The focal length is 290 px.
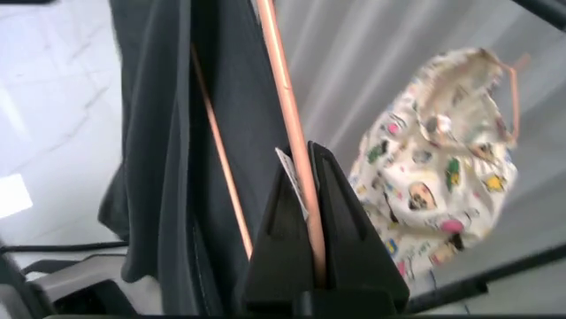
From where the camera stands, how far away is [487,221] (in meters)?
0.33

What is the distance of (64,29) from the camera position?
1587 millimetres

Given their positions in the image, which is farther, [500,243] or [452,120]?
[500,243]

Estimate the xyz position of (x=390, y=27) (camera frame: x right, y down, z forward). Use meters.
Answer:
(0.416, -0.497, 1.075)

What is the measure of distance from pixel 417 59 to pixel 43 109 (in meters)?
1.59

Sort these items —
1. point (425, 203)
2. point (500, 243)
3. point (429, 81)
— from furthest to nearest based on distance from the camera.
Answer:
point (500, 243) → point (429, 81) → point (425, 203)

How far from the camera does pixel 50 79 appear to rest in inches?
53.66

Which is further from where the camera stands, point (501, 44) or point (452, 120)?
point (501, 44)

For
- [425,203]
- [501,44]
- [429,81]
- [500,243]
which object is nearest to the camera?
[425,203]

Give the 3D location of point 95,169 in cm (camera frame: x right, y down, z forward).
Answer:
(-77.6, 4.8, 117.6)

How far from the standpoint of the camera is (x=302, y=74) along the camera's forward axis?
1.48m

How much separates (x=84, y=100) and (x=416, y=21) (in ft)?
4.86

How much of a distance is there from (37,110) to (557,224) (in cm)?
205.1

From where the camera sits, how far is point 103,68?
1.50 meters

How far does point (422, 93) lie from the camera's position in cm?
50.1

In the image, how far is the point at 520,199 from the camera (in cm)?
95.1

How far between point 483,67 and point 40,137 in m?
1.52

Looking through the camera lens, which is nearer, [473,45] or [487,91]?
[487,91]

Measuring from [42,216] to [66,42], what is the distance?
3.403ft

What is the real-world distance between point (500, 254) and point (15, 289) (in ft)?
4.57

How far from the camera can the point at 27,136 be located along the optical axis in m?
1.17

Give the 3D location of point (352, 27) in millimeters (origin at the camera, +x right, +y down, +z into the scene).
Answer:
(299, -545, 1188)

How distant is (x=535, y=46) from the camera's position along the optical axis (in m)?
0.79
